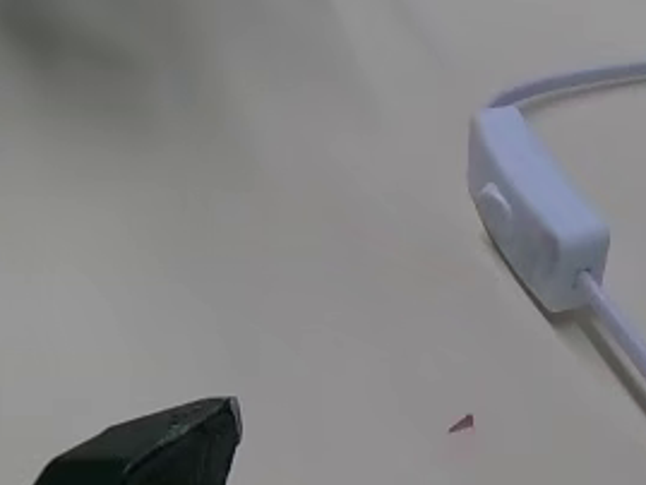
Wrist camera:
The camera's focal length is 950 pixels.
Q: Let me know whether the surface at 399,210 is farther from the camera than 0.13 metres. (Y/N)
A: Y
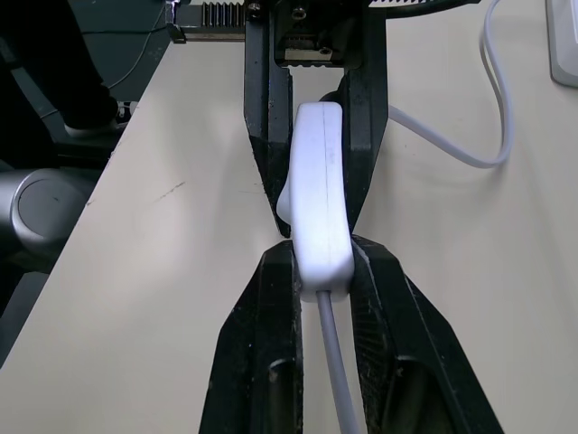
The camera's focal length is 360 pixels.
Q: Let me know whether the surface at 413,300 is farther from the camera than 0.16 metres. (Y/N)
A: N
